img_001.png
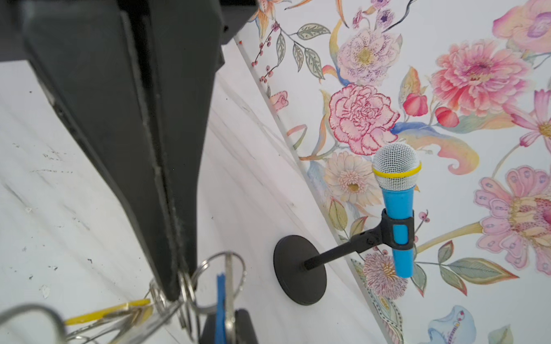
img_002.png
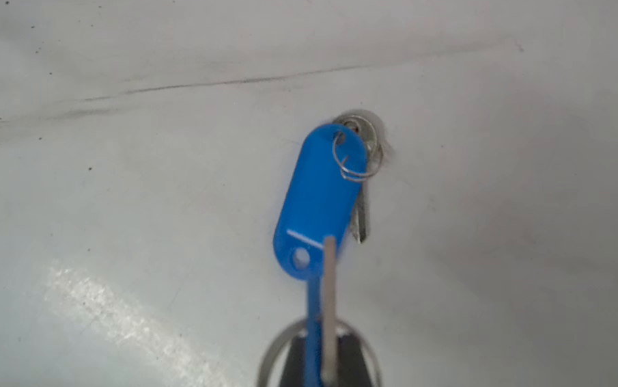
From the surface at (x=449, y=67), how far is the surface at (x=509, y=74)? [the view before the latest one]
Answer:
77 mm
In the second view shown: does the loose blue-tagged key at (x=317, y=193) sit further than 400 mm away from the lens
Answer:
no
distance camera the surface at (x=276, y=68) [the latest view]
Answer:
157 mm
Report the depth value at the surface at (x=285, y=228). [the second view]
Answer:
157 mm
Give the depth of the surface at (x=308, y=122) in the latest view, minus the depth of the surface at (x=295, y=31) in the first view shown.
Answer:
-553 mm
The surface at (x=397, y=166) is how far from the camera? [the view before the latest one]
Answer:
357 mm
